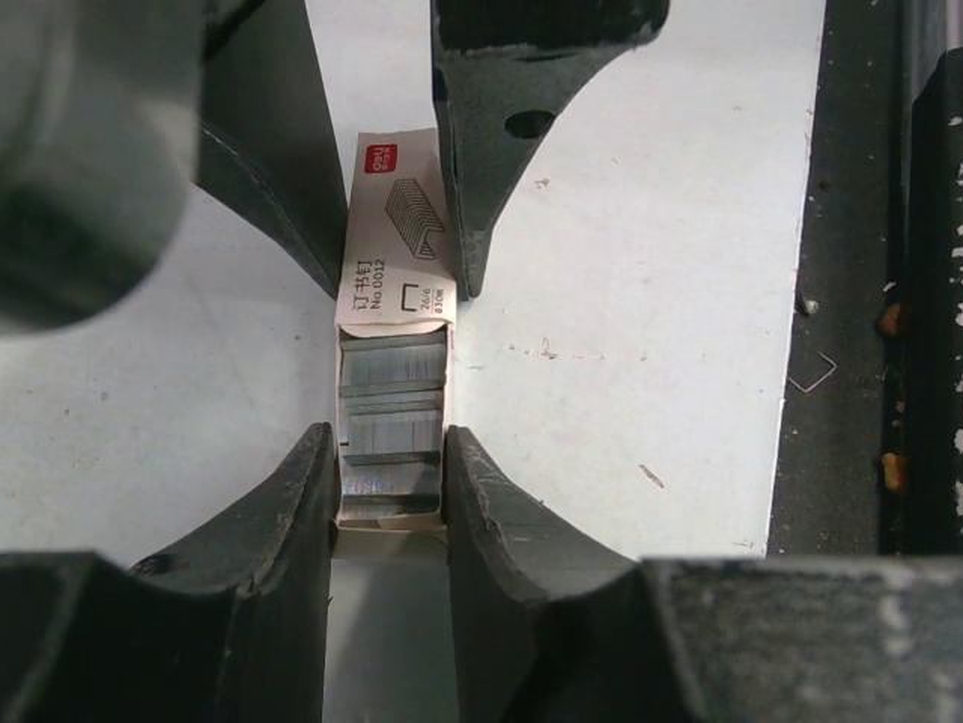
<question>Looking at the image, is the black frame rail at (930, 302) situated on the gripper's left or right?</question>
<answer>Right.</answer>
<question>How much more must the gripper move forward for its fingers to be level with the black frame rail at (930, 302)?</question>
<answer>~3.5 cm.</answer>
